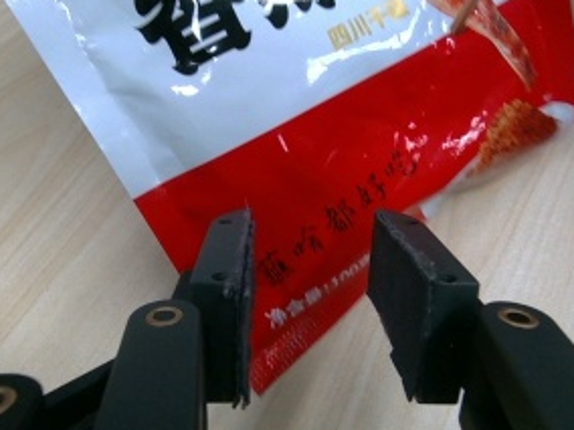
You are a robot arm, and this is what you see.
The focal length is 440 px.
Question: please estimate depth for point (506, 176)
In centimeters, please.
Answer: The distance from the camera to point (506, 176) is 17.0cm.

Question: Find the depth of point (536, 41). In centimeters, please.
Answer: Relative to the camera, point (536, 41) sits at a depth of 16.1cm.

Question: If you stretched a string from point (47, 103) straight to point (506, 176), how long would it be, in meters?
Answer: A string stretched from point (47, 103) to point (506, 176) would measure 0.189m.

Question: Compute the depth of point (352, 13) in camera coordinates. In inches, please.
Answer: Looking through the camera, point (352, 13) is about 5.1in away.

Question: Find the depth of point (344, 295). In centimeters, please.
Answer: Point (344, 295) sits 13.8cm from the camera.

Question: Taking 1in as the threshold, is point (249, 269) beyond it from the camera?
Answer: Yes

